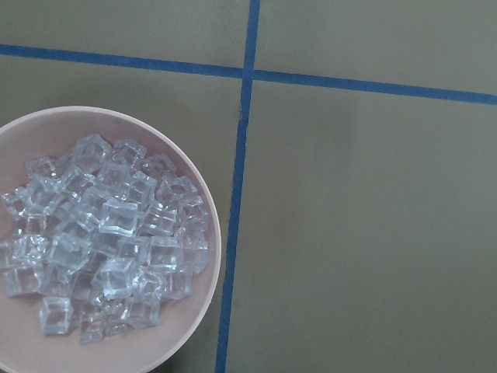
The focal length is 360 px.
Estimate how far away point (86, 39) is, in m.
0.349
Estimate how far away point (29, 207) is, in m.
0.299
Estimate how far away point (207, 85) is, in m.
0.354
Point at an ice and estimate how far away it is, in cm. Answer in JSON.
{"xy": [56, 314], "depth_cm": 30.2}
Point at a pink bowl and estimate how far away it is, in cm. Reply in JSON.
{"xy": [45, 132], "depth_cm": 27.6}
